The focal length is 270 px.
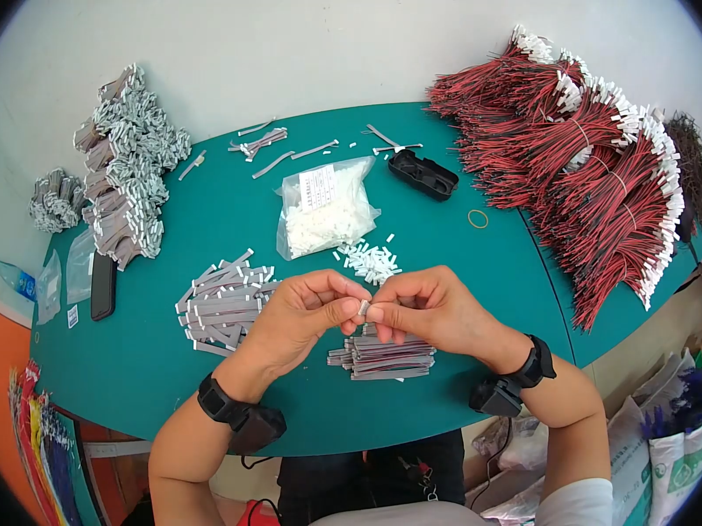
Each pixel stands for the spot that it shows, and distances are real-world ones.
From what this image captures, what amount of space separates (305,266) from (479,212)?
0.268m

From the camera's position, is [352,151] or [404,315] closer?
[404,315]

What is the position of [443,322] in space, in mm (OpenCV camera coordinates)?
(75, 48, 207)

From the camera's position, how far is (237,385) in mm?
211

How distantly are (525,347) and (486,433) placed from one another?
2.983 ft

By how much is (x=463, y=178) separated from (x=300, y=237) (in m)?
0.277

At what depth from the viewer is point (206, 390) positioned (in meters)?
0.210

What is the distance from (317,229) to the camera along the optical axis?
33.5 cm

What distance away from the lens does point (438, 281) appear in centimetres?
21.5

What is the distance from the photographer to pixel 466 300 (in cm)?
20.9

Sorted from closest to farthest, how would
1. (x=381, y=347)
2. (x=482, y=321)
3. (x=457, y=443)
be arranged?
(x=482, y=321), (x=381, y=347), (x=457, y=443)

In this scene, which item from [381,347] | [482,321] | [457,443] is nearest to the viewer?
[482,321]

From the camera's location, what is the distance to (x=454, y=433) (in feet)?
1.361

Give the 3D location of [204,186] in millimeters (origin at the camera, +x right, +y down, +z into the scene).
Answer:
(-270, -140, 431)

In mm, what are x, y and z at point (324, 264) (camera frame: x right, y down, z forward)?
(-35, 2, 351)

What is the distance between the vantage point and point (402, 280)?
0.225 meters

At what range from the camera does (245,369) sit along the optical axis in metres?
0.215

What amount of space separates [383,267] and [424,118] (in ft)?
1.136

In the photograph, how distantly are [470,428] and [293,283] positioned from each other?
1.076 metres

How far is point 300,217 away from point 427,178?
198 millimetres

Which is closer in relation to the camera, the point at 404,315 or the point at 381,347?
the point at 404,315

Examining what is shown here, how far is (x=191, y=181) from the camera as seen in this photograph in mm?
442

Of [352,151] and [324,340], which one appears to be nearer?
[324,340]
